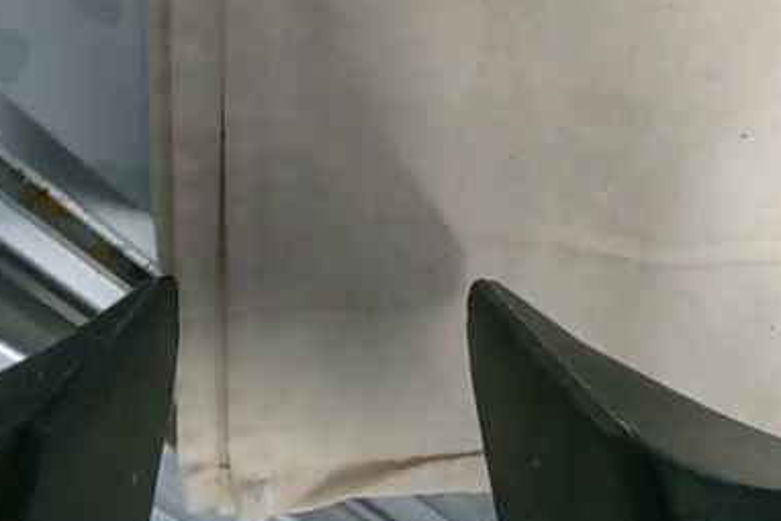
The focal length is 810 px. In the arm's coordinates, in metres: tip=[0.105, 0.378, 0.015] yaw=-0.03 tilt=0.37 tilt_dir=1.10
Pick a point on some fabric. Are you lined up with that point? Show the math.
Fabric: at (569, 3)
Spot straight below the gripper: (317, 286)
Error right in the picture ≈ 0.041 m
Error up in the picture ≈ 0.053 m
Picture right, in the arm's axes = (cos(yaw), sin(yaw)) = (cos(-0.03), sin(-0.03)) = (1.000, -0.030)
Picture up, in the arm's axes = (-sin(yaw), cos(yaw)) = (0.030, 1.000)
Move = error right × picture right + error up × picture up = 0.041 × (1.000, -0.030) + 0.053 × (0.030, 1.000) = (0.043, 0.052) m
Target = tip + move = (0.105, 0.378) + (0.043, 0.052) = (0.148, 0.430) m
Length of the move = √(0.043² + 0.052²) = 0.067 m
Lined up (within 0.02 m)? 0.067 ≥ 0.02, so no
